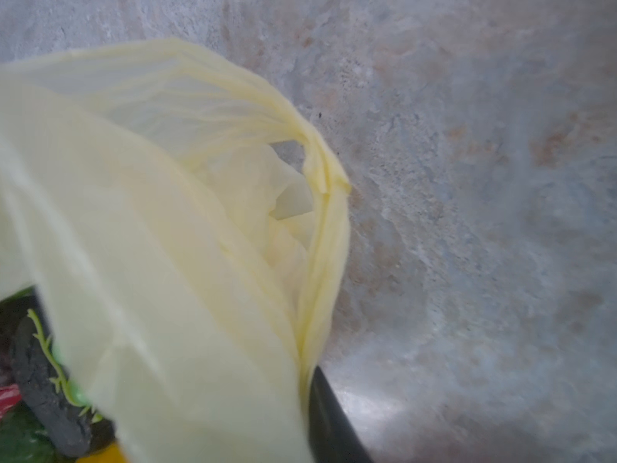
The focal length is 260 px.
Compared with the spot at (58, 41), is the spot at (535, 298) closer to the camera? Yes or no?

yes

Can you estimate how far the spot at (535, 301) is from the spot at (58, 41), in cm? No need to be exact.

34

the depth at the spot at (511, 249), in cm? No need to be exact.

12

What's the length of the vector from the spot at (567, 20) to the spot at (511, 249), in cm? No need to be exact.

9

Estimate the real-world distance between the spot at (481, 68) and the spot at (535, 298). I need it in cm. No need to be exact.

10

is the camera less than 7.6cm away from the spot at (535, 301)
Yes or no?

no

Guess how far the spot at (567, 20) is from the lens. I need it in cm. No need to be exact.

12

